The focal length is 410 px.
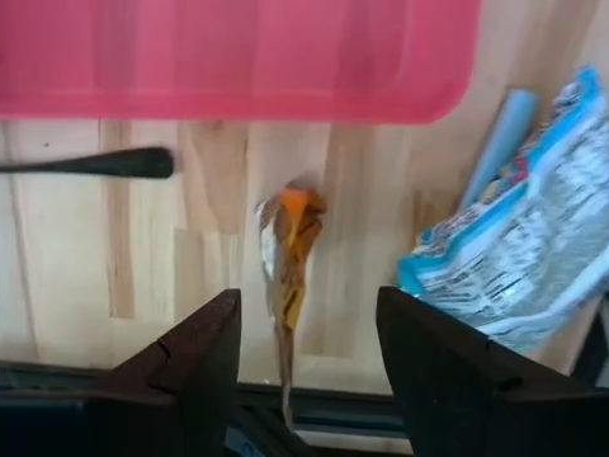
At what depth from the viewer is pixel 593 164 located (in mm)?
194

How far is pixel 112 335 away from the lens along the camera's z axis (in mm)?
272

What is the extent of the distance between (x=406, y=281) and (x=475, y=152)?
0.275ft

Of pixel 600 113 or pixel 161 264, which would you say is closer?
pixel 600 113

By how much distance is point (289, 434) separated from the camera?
261mm

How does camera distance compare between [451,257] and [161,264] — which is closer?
[451,257]

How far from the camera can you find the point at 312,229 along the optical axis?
24.1cm

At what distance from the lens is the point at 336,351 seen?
0.282 metres

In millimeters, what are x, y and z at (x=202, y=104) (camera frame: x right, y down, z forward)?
(-56, -67, 220)

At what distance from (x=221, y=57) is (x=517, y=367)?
19.9cm

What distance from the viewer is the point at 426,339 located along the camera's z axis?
0.080 m

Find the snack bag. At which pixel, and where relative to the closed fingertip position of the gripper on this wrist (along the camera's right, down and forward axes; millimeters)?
(544, 241), offset (110, -14, 90)

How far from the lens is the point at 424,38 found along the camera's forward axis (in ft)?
0.699

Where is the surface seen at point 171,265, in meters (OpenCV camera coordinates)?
(-0.084, 0.024, 0.254)

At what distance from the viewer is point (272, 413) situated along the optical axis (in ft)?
0.906

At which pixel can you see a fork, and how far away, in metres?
[29,165], 0.228 metres

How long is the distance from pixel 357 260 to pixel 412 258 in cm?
4.9

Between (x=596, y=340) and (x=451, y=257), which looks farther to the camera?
(x=596, y=340)

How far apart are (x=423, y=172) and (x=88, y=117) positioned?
0.190 m
